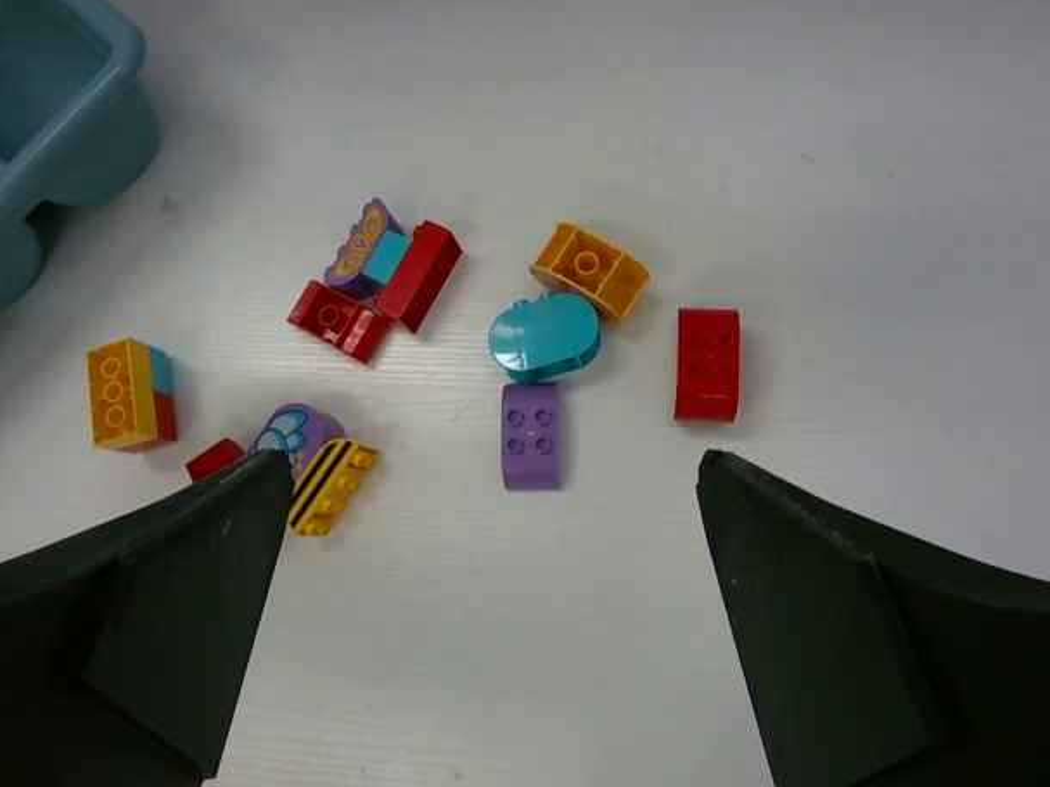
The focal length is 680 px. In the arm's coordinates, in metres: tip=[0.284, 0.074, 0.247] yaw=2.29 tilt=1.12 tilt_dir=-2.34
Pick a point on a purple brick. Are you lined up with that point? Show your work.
Purple brick: pixel (528, 407)
Going straight down, the gripper lands at: (578, 514)
Offset right in the picture ~ -0.026 m
Offset up in the picture ~ 0.059 m
Picture right, in the arm's axes = (cos(yaw), sin(yaw)) = (cos(2.29), sin(2.29)) = (-0.659, 0.752)
Picture up, in the arm's axes = (-sin(yaw), cos(yaw)) = (-0.752, -0.659)
Move = offset right * picture right + offset up * picture up = -0.026 * (-0.659, 0.752) + 0.059 * (-0.752, -0.659) = (-0.027, -0.058) m
Goal = tip + move = (0.284, 0.074) + (-0.027, -0.058) = (0.257, 0.016) m
Distance to move = sqrt((-0.027)**2 + (-0.058)**2) = 0.064 m
Lined up (within 0.02 m)? 0.064 >= 0.02, so no
